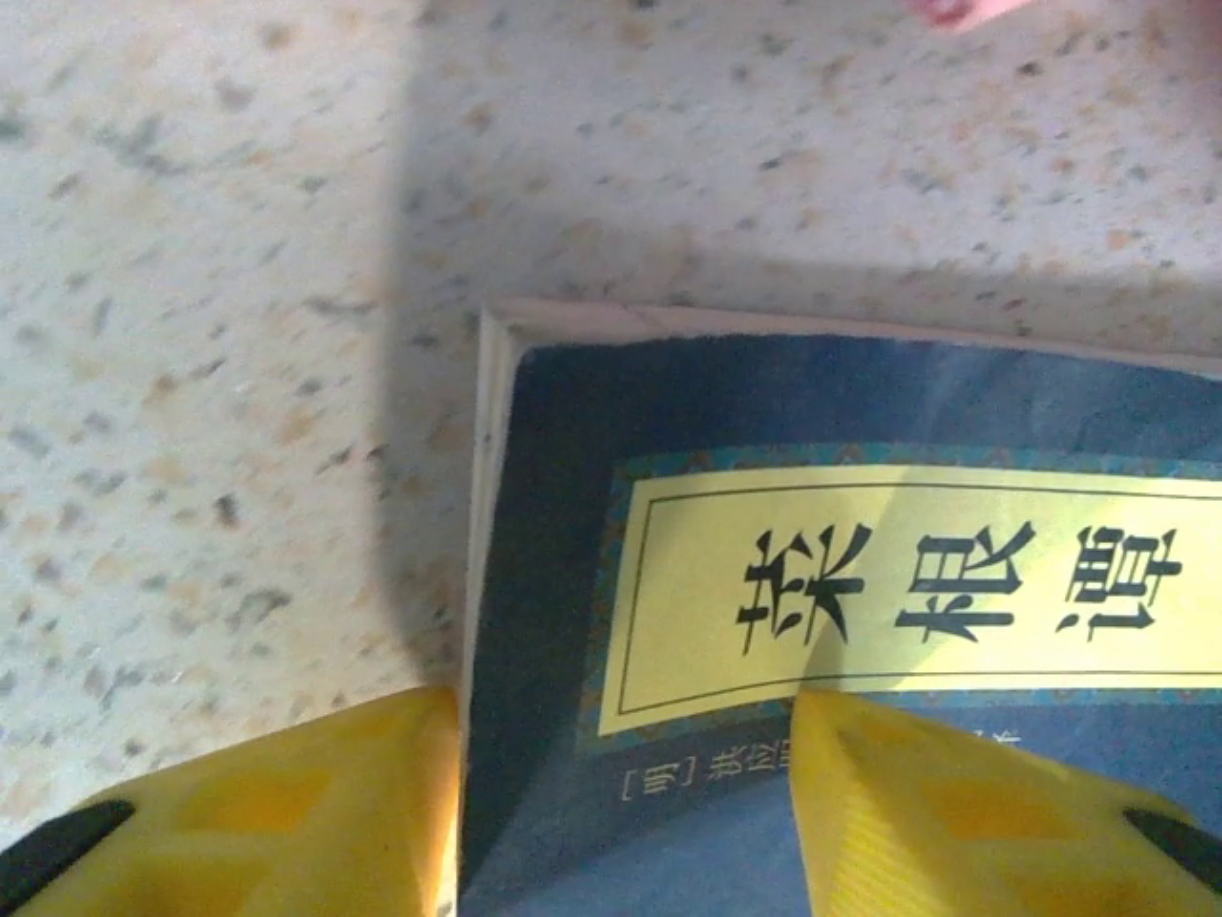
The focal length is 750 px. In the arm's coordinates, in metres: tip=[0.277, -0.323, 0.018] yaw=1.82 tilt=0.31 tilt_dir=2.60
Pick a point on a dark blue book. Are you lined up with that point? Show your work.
Dark blue book: pixel (736, 511)
Going straight down, the gripper lands at: (621, 730)
Error right in the picture: about 0.010 m
Error up in the picture: about 0.031 m
Picture right, in the arm's axes = (cos(yaw), sin(yaw)) = (cos(1.82), sin(1.82)) = (-0.247, 0.969)
Picture up, in the arm's axes = (-sin(yaw), cos(yaw)) = (-0.969, -0.247)
Move = error right * picture right + error up * picture up = 0.010 * (-0.247, 0.969) + 0.031 * (-0.969, -0.247) = (-0.033, 0.002) m
New position = tip + move = (0.277, -0.323) + (-0.033, 0.002) = (0.244, -0.321) m
Length of the move = sqrt((-0.033)^2 + 0.002^2) = 0.033 m
Lined up (within 0.02 m)? 0.033 >= 0.02, so no
